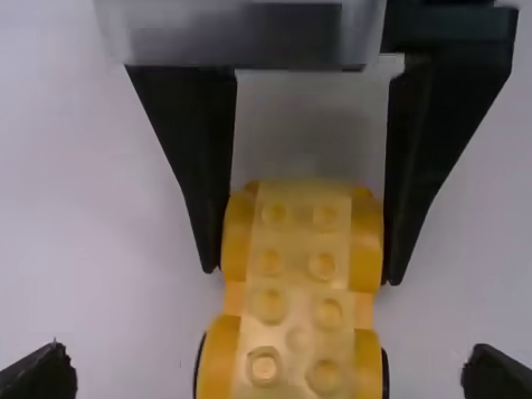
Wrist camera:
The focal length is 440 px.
1. my fingertips and the car at (297, 309): how far apart in cm?
About 3.8 cm.
